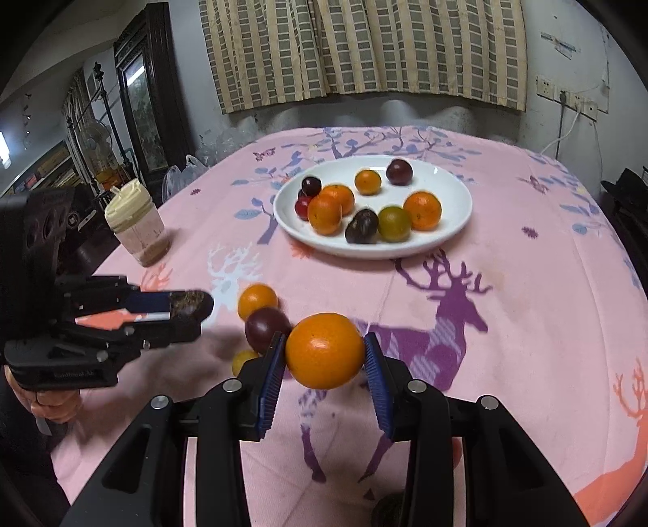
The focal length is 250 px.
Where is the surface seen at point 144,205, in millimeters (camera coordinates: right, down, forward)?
(-257, -100, 274)

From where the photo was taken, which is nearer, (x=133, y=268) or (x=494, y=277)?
(x=494, y=277)

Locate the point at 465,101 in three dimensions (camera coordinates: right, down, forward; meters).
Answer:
(0.549, -0.686, 0.685)

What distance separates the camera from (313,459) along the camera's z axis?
131mm

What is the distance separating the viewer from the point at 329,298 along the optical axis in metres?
0.224

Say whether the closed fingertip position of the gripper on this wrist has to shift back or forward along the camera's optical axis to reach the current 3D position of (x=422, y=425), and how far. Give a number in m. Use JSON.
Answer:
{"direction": "back", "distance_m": 0.072}

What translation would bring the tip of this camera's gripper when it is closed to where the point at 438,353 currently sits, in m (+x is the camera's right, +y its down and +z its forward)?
(0.085, 0.022, 0.040)

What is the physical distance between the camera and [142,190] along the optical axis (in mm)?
270

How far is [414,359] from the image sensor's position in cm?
17.0

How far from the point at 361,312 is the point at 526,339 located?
0.150 metres

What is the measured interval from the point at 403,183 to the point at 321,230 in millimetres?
165

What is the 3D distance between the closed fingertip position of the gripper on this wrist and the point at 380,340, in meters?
0.072

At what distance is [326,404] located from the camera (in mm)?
159

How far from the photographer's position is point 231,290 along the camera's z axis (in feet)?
0.822

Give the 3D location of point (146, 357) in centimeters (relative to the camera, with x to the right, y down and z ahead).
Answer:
(-18.8, 8.5, 20.1)

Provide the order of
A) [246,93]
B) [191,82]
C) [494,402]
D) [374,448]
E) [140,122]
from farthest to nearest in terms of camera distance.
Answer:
[140,122] → [191,82] → [246,93] → [374,448] → [494,402]

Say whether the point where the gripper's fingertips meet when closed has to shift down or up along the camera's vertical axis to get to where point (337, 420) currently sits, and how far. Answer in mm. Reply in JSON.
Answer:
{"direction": "down", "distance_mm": 62}

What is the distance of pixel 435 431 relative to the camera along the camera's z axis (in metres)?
0.054

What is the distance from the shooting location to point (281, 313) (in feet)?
0.611

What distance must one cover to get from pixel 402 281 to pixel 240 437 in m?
0.192

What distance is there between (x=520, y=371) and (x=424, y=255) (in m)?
0.148

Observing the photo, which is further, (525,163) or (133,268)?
(525,163)

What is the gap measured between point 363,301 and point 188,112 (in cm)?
169.2

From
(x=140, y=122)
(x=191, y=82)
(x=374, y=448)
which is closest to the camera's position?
(x=374, y=448)

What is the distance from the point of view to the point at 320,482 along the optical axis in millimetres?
119

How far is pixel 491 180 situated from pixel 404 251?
28.5cm

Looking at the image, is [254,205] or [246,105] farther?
[246,105]
